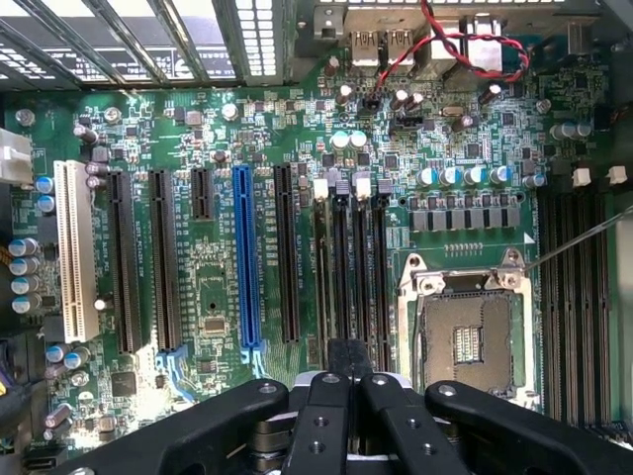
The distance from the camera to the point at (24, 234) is 19.3 cm.
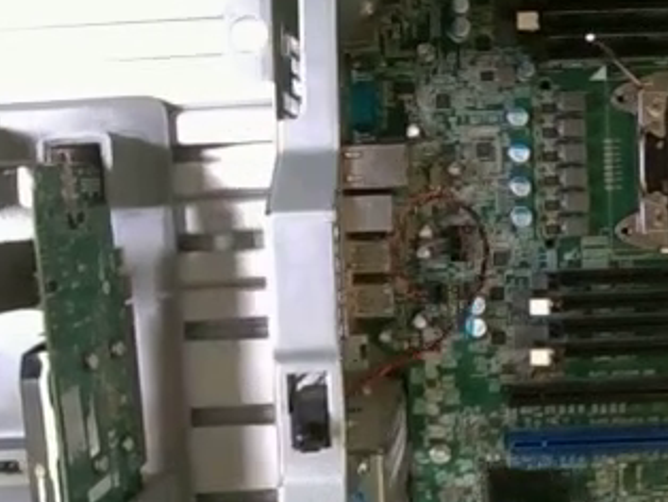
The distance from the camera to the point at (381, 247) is 34.5 cm.
